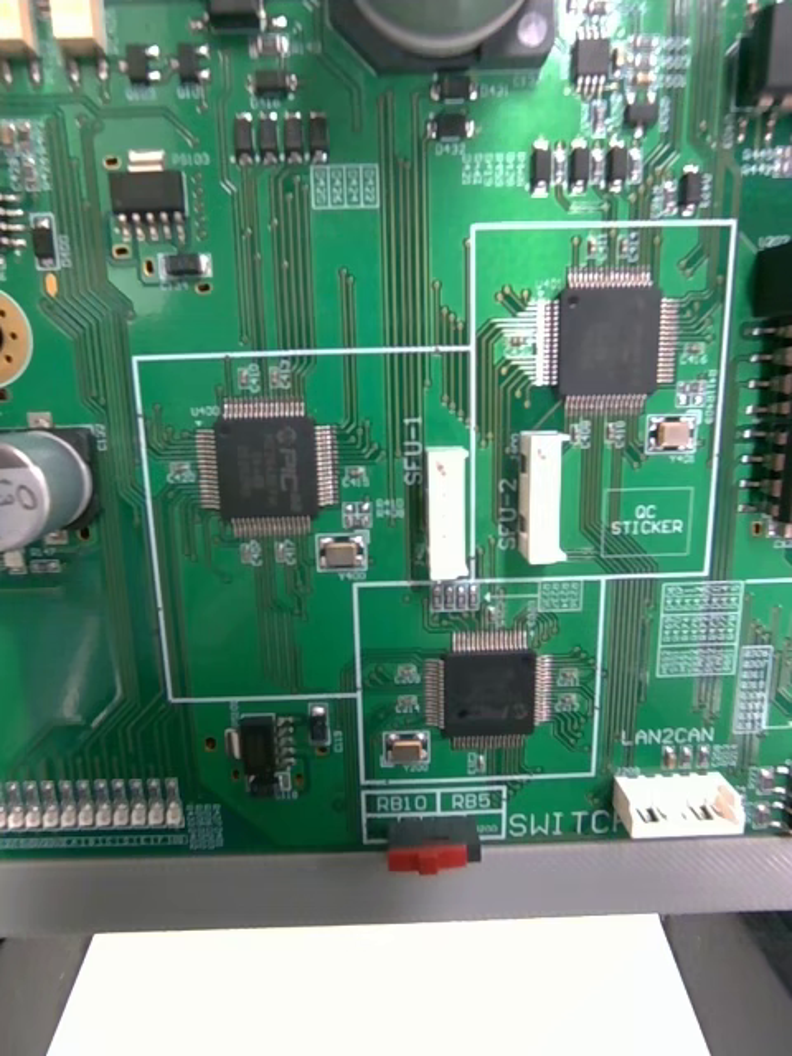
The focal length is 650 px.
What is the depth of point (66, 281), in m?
0.060
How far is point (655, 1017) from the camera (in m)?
0.241
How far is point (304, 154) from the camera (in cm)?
5.8
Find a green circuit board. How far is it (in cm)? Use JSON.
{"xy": [339, 405], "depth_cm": 6.3}
